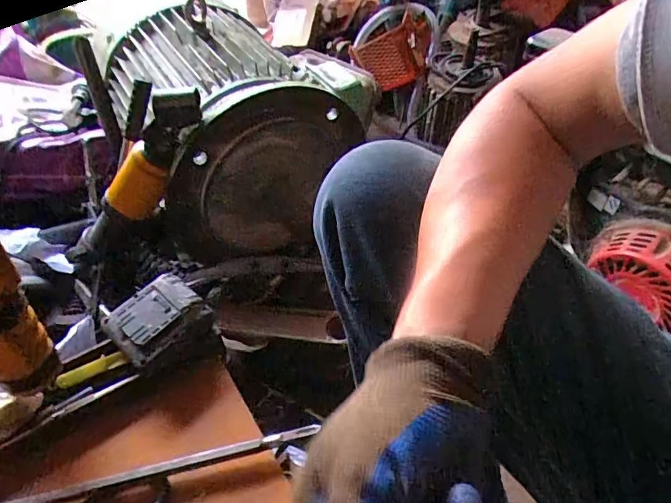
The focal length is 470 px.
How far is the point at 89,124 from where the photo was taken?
903 mm

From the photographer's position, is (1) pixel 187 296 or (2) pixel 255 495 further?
(1) pixel 187 296

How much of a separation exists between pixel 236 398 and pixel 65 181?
574 millimetres

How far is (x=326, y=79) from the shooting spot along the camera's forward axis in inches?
34.22

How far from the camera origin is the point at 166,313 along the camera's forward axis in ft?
1.643

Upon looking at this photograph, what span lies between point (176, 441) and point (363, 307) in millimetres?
273

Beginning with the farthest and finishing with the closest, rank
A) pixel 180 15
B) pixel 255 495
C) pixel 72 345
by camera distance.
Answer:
pixel 180 15 → pixel 72 345 → pixel 255 495

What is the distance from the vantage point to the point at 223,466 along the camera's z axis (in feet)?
1.477

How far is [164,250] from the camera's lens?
87.9cm

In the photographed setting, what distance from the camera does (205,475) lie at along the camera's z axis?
1.469 ft

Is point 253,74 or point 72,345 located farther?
point 253,74

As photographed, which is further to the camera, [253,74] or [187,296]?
[253,74]

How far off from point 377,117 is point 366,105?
0.063m

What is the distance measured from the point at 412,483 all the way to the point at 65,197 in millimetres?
875

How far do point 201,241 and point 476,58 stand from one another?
70.0cm

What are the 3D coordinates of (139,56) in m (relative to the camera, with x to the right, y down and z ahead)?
(-0.339, -0.337, 0.816)

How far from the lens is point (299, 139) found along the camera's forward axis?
2.432 feet

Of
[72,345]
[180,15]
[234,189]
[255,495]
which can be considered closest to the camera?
[255,495]

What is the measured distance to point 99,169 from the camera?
850 millimetres

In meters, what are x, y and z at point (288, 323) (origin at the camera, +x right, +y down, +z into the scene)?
(-0.066, 0.102, 0.668)

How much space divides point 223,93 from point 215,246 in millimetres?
245

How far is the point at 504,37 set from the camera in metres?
1.109

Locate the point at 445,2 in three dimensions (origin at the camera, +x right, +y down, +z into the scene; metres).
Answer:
(0.275, -0.625, 1.185)
